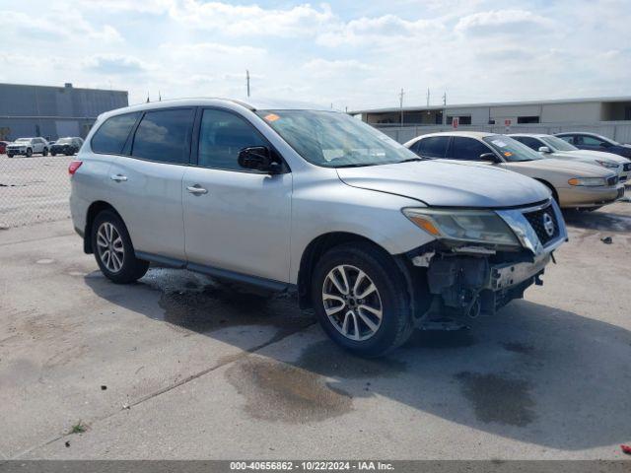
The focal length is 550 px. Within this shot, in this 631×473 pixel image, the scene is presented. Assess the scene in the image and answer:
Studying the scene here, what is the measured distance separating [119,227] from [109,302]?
82 cm

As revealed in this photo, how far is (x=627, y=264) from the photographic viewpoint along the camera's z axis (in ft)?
22.6

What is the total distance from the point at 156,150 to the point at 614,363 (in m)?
4.41

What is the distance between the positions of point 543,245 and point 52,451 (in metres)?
3.44

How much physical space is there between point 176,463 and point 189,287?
331 cm

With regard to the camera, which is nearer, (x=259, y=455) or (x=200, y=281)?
(x=259, y=455)

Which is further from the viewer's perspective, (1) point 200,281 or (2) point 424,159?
(1) point 200,281

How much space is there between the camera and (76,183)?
624 cm

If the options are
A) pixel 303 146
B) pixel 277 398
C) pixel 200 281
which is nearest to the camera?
pixel 277 398

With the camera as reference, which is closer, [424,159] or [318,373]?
[318,373]

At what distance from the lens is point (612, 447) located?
296cm

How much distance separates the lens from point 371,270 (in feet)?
12.6

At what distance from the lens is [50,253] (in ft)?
24.9

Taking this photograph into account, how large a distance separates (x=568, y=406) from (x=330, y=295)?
5.74ft

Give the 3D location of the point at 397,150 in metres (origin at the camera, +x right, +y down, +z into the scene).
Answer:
(0.78, -0.81, 5.15)

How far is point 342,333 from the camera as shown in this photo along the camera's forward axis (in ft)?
13.5

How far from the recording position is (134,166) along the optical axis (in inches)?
218

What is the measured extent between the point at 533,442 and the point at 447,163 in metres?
2.63

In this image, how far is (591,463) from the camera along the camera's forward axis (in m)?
2.83

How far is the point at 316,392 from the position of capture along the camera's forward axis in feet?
11.8

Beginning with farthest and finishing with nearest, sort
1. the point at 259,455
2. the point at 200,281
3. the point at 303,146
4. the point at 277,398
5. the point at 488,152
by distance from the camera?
the point at 488,152 > the point at 200,281 > the point at 303,146 > the point at 277,398 > the point at 259,455

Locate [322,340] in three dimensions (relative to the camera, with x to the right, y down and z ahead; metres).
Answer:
(0.06, 0.85, 4.49)

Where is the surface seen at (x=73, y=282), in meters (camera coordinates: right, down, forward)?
(-2.74, 0.52, 6.19)
